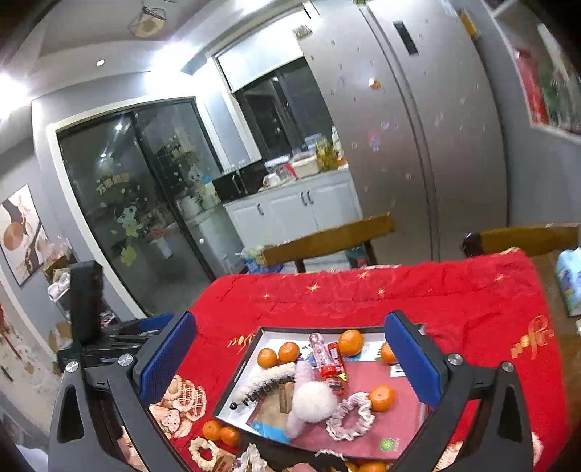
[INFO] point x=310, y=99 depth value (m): 1.7
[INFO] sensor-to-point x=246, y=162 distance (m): 2.2
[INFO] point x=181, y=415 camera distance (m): 0.3
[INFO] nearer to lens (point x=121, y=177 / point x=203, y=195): point x=121, y=177
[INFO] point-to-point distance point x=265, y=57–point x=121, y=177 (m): 1.7
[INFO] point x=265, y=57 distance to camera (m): 1.5
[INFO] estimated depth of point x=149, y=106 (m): 1.5
